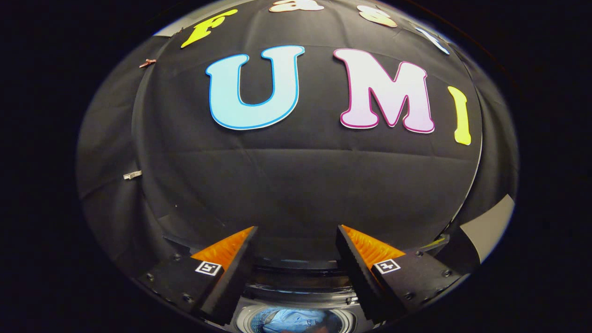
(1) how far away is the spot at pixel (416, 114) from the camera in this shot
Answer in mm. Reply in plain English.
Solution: It's about 358 mm away.
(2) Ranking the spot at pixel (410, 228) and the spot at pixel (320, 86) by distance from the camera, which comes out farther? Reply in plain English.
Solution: The spot at pixel (410, 228) is further away.
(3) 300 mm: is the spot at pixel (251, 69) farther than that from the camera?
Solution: yes
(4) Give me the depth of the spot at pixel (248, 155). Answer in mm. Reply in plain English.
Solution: Somewhere near 440 mm.
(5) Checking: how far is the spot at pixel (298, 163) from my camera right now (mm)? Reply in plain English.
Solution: I'd say 435 mm.
